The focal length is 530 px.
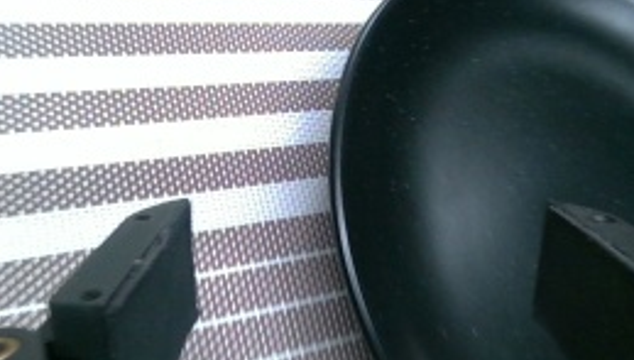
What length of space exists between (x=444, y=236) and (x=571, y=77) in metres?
0.095

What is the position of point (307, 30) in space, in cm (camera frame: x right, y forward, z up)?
(-0.3, 18.1, 5.0)

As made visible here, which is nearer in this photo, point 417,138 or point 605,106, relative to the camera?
point 417,138

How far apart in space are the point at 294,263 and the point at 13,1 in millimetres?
106

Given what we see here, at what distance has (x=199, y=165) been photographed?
0.150m

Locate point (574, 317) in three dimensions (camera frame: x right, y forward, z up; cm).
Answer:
(4.5, 9.1, -2.4)

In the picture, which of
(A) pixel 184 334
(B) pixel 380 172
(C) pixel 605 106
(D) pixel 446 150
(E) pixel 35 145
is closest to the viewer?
(A) pixel 184 334

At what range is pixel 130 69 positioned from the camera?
0.153 meters

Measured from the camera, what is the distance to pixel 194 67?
16.1 centimetres

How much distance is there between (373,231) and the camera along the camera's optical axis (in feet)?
0.482

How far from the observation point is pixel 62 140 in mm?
139

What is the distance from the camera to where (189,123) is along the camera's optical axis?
154 millimetres

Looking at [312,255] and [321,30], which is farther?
[321,30]

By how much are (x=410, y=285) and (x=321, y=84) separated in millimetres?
71

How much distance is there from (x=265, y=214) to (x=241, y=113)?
0.032 metres

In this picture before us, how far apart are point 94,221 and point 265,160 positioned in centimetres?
5.0

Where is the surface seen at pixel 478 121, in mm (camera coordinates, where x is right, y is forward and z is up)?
(57, 187, 20)

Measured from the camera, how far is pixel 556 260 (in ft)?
0.318

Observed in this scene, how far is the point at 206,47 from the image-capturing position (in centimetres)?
16.5

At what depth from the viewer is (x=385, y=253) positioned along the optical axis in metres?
0.149

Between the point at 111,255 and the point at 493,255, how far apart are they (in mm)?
129

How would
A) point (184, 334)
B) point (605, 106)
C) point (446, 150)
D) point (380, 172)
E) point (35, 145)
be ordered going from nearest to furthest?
point (184, 334) < point (35, 145) < point (380, 172) < point (446, 150) < point (605, 106)
